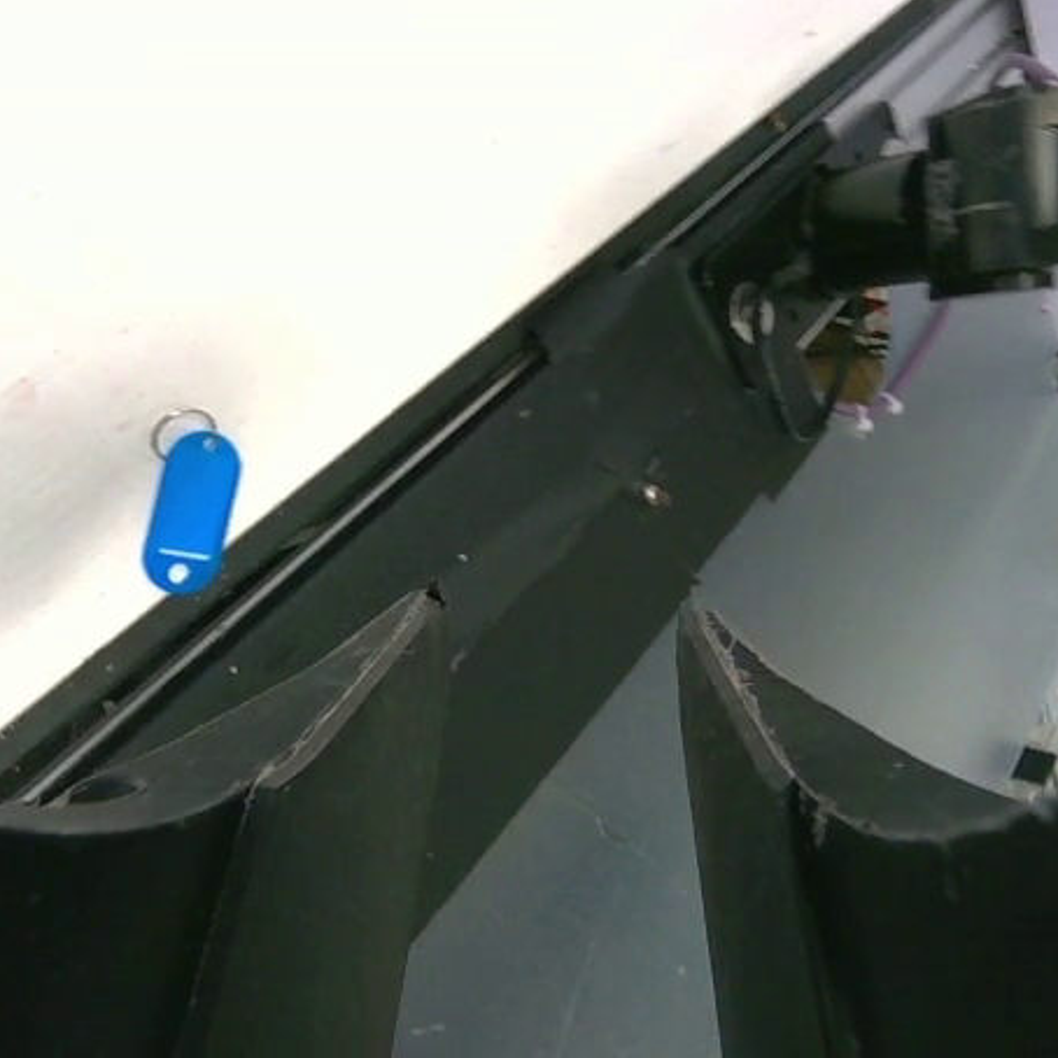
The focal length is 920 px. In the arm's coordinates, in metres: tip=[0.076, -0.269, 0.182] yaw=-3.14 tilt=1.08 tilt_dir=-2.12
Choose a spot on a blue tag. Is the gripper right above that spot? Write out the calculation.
Blue tag: at (203, 464)
Where the gripper would land: (186, 551)
Error right in the image ≈ 0.005 m
Error up in the image ≈ 0.025 m
Image right, in the arm's axes = (cos(yaw), sin(yaw)) = (cos(-3.14), sin(-3.14)) = (-1.000, -0.002)
Image up, in the arm's axes = (-sin(yaw), cos(yaw)) = (0.002, -1.000)
Move = error right × image right + error up × image up = 0.005 × (-1.000, -0.002) + 0.025 × (0.002, -1.000) = (-0.005, -0.025) m
Goal = tip + move = (0.076, -0.269) + (-0.005, -0.025) = (0.071, -0.294) m
Distance to move = √((-0.005)² + (-0.025)²) = 0.025 m
Lined up (within 0.02 m)? 0.025 ≥ 0.02, so no
